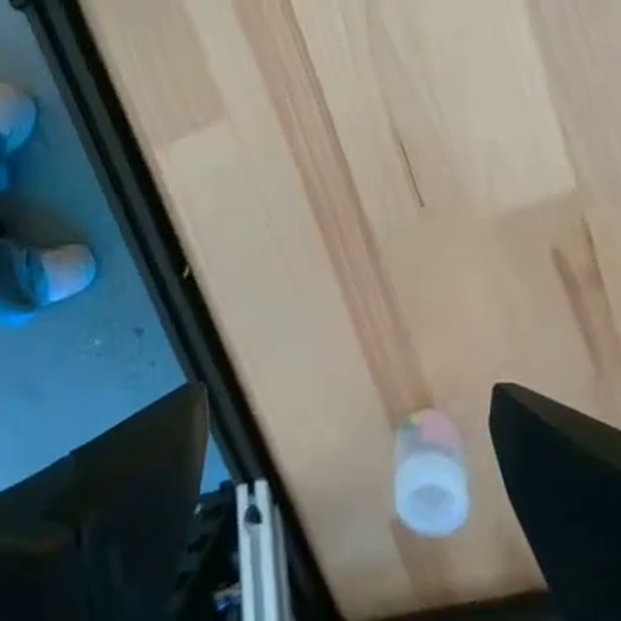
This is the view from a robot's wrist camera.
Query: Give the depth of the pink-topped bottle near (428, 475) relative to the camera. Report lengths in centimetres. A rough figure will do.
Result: 24
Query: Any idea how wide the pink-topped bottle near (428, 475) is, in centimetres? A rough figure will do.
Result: 3
